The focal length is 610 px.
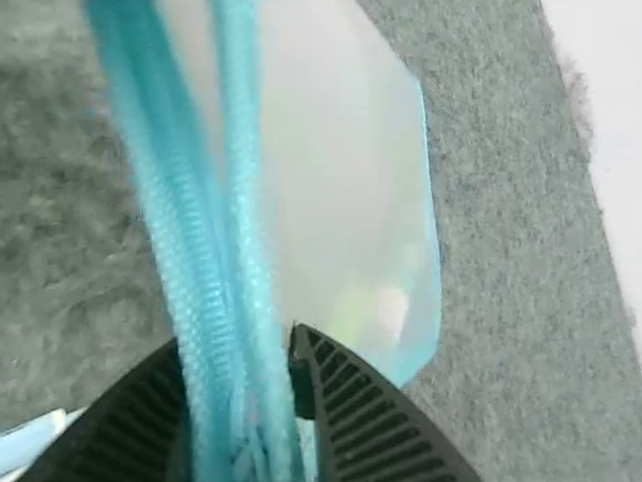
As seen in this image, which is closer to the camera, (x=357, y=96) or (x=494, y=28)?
(x=357, y=96)

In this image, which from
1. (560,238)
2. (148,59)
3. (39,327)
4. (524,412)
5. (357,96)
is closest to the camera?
(148,59)

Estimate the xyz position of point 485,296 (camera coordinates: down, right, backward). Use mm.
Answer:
(30, 89, -333)

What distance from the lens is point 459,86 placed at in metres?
0.344

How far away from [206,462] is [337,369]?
0.029 meters

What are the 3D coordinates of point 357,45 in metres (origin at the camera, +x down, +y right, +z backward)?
(-0.091, 0.017, -0.284)

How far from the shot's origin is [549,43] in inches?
16.25

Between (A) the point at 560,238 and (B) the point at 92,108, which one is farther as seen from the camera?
(A) the point at 560,238

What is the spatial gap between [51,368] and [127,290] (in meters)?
0.035

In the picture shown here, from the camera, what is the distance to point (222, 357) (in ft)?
0.363

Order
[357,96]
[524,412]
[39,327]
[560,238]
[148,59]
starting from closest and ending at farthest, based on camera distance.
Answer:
[148,59] < [39,327] < [357,96] < [524,412] < [560,238]

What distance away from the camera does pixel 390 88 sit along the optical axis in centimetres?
29.3

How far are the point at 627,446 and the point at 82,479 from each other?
0.405 metres

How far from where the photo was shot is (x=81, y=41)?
20.9cm

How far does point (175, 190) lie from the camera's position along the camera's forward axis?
4.27 inches

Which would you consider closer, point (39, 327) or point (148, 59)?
point (148, 59)

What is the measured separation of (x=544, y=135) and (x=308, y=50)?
19.8 centimetres

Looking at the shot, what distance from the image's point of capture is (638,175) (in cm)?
40.4

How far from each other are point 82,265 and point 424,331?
0.542 ft

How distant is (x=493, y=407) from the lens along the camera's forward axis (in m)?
0.324

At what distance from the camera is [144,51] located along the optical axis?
10.4 cm

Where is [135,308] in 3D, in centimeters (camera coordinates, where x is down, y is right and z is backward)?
(2.4, -6.4, -20.9)

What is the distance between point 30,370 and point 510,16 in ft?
1.122
